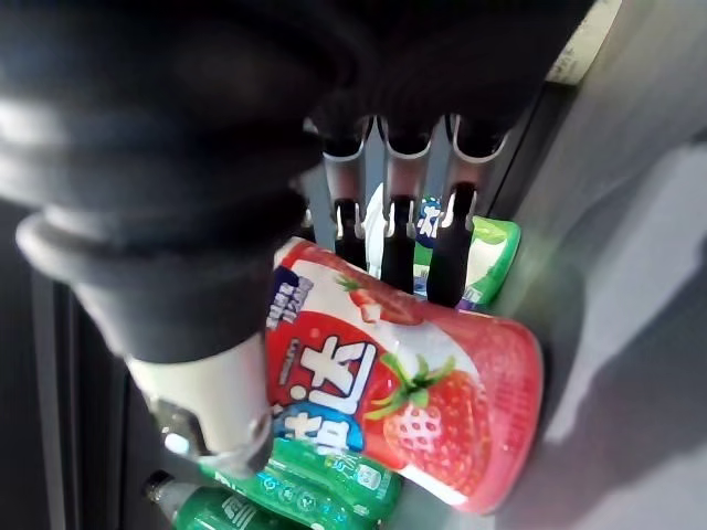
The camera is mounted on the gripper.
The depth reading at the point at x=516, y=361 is 7.6 centimeters.
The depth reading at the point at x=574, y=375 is 6.5 centimeters.
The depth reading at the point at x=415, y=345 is 8.0 centimeters.
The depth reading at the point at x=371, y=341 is 8.2 centimeters.
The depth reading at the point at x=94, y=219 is 4.6 centimeters.
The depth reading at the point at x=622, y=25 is 11.8 centimeters.
